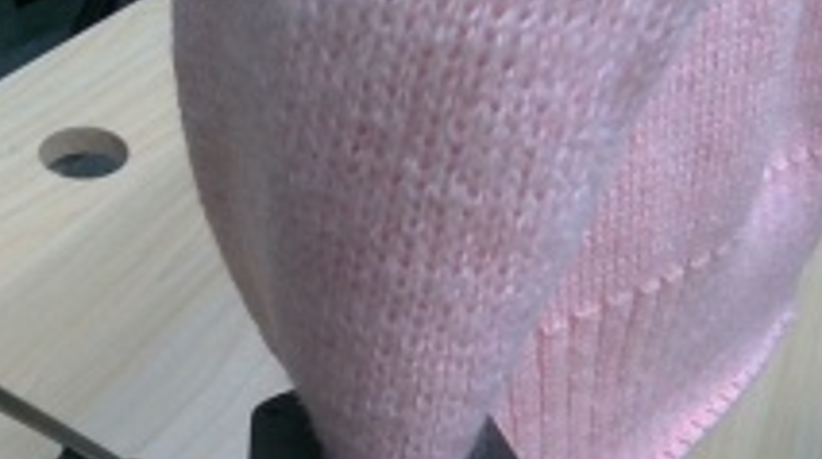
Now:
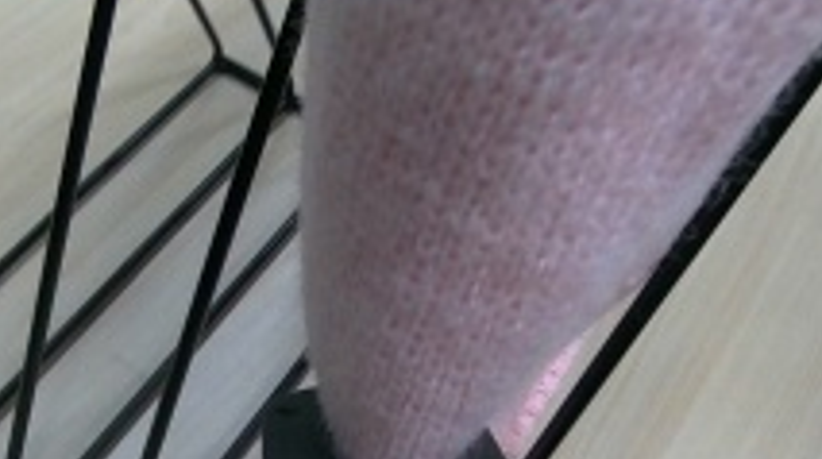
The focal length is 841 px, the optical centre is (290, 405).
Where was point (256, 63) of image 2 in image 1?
[104, 443]
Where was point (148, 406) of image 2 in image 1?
out of view
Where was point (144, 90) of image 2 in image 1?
out of view
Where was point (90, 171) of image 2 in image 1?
out of view
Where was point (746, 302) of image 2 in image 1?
out of view
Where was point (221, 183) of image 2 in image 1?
out of view
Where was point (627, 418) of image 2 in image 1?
out of view
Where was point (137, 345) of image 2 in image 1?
out of view
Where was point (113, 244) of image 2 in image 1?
out of view
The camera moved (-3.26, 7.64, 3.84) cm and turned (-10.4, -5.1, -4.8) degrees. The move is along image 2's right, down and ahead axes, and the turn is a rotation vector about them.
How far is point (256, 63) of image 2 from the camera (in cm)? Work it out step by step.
Same point in image 1: (104, 443)
Lens distortion: small
With the camera's turn undone = (104, 443) rotated by (10.4, 5.1, 4.8) degrees = (184, 278)
Parallax in y = 278 - 63 = 215 px
Pixels from centre = 278 - 405 = -127 px
Depth = (focal length * move down - pixels from centre * move ahead) / parallax = (841 * 7.64 - (-127) * 3.84) / 215 = (6425.24 - (-487.68)) / 215 = 6912.92 / 215 = 32.2 cm
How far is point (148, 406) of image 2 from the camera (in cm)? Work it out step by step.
Same point in image 1: out of view, so can't triangulate
Estimated depth: about 24.7 cm
